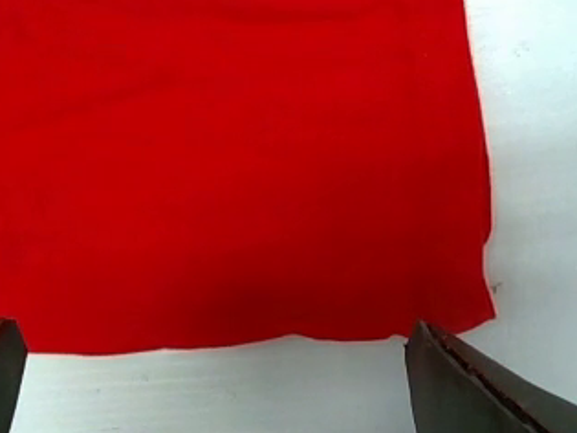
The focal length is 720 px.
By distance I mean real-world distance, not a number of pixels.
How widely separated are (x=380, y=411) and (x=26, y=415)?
0.430ft

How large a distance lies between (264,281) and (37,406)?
100 millimetres

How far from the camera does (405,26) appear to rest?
223 millimetres

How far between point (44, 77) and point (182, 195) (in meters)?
0.059

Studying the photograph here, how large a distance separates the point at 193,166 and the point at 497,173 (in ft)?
0.319

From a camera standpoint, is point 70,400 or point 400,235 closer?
point 400,235

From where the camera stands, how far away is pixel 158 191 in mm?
238

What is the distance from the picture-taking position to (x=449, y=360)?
0.122m

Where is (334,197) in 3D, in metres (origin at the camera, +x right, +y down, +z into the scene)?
(0.015, -0.006, 0.235)

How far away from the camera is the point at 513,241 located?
23.7 centimetres

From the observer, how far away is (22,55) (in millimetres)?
231

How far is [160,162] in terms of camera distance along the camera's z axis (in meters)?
0.236

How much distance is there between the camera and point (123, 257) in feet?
0.799

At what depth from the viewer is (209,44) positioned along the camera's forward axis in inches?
8.95

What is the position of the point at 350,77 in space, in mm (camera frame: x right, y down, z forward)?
(19, -43, 227)

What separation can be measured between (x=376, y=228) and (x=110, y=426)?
122 millimetres

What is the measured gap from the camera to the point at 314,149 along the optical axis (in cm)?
23.3

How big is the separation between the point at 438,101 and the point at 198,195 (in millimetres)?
82

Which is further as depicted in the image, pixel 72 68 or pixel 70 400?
pixel 70 400

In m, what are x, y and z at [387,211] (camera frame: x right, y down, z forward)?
(0.032, -0.001, 0.234)
